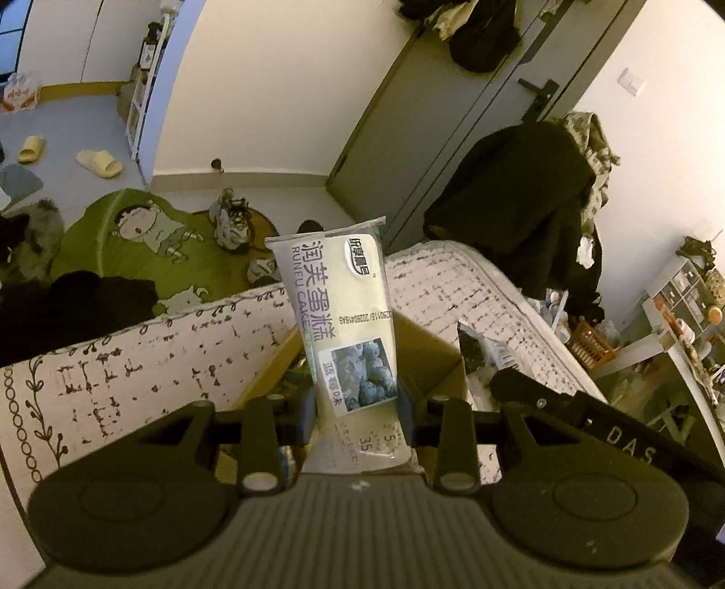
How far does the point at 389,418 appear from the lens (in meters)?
0.13

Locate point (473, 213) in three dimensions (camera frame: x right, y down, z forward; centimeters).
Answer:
(27.1, -21.2, 75.1)

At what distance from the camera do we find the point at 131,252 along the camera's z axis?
2.816ft

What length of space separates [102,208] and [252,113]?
674 mm

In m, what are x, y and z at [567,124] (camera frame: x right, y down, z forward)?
(0.570, -0.487, 0.701)

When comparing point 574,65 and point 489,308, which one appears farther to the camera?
point 574,65

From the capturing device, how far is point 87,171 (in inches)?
36.90

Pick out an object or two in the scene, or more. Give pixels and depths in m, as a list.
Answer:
- cardboard box (434, 361): 0.339 m
- upright cake packet (340, 317): 0.126 m

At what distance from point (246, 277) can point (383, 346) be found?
980 millimetres

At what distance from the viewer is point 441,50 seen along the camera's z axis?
115.3cm

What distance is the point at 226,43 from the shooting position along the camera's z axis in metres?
0.81

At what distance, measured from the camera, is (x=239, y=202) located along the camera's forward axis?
1.06 m

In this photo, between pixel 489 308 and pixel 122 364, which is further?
pixel 489 308

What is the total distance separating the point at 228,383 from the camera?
0.29 m

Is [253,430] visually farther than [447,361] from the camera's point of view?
No

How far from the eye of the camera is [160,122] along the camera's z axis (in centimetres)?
91.8

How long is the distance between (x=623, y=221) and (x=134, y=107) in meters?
2.04

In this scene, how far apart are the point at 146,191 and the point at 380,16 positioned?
3.920ft
